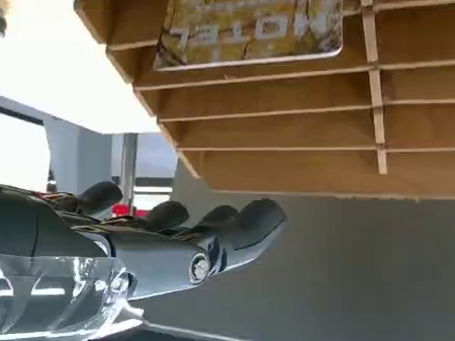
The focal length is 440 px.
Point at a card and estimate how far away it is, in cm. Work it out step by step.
Position in the image: (253, 14)
Edges: (164, 19), (342, 3)
Apparent size = sqrt((342 - 164)^2 + (19 - 3)^2) = 179 px
Real size: about 5.2 cm
Depth = focal length * real size / apparent size = 440 * 5.2 / 179 = 12.8 cm
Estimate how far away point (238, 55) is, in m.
0.12
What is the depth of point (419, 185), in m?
0.20
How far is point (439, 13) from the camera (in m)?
0.15
